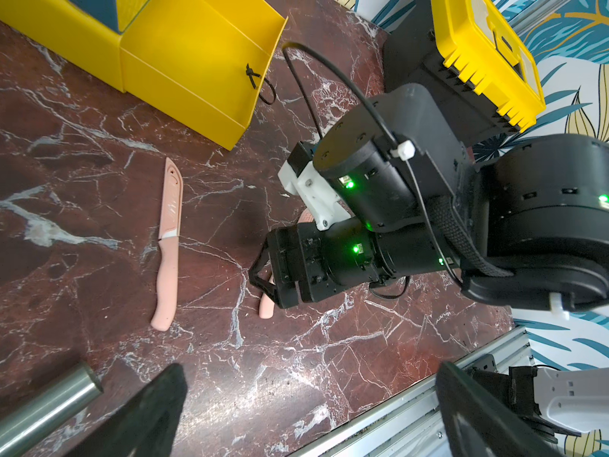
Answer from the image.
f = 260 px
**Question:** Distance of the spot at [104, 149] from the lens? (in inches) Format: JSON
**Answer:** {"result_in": 10.4}

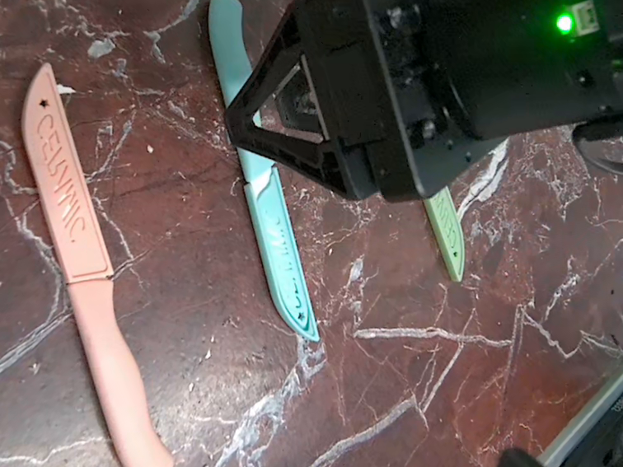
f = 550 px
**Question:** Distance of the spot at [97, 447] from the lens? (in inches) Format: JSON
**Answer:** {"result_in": 9.0}

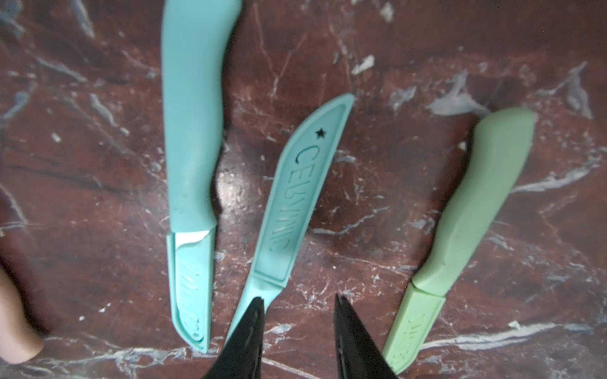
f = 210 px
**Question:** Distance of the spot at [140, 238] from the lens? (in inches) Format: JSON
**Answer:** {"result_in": 4.0}

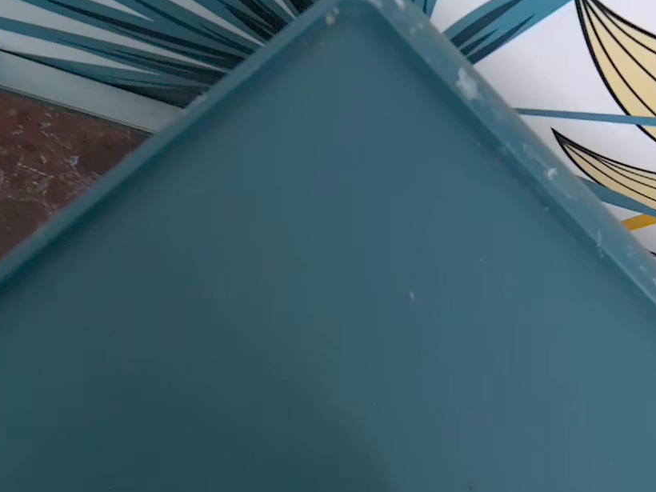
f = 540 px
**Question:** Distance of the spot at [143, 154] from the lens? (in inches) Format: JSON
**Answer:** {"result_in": 4.5}

